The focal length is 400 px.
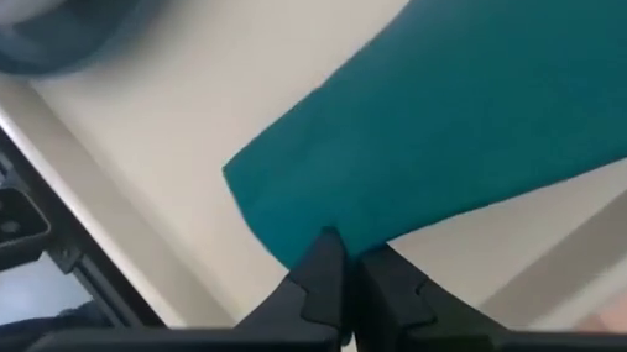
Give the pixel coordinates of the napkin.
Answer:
(508, 95)

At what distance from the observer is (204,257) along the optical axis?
0.764ft

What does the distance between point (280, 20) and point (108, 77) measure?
12.2 centimetres

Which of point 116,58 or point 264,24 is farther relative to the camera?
point 116,58

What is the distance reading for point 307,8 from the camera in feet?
0.653

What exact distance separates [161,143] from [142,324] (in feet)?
0.365

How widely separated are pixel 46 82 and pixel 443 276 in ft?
0.908

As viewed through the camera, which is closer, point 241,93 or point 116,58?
point 241,93

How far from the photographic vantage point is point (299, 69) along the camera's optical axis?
0.665 feet

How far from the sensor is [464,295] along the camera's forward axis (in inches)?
7.25

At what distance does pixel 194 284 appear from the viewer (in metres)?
0.232

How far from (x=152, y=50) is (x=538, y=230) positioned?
0.225 m

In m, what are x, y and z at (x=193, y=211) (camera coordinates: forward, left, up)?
(0.233, 0.071, -0.021)

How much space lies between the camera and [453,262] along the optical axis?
18.5 cm

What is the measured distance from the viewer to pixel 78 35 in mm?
224

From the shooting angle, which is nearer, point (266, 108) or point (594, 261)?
point (594, 261)

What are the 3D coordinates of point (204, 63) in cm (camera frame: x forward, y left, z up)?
(22.3, 6.1, 6.3)

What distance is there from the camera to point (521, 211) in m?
0.173
